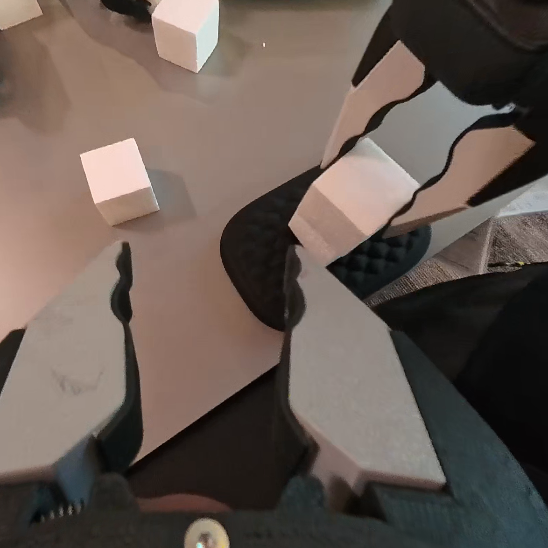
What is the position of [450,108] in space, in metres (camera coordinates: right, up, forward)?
(0.172, 0.169, 0.427)

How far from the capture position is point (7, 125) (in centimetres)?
34.3

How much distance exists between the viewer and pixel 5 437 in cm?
5.9

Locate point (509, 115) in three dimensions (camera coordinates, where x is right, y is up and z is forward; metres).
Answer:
(0.103, 0.072, 0.195)

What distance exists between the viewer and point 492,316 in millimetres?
363

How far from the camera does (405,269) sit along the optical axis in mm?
353

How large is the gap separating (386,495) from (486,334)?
0.33 m

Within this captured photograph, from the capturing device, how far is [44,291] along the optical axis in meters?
0.31

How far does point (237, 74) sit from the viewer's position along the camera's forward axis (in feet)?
1.32

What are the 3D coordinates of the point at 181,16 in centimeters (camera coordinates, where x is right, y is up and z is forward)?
(-9.1, 24.3, 35.0)

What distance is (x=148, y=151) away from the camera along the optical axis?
0.36 metres

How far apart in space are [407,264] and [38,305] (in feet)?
1.08

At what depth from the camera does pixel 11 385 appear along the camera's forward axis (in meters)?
0.07

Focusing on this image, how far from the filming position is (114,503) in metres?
0.05
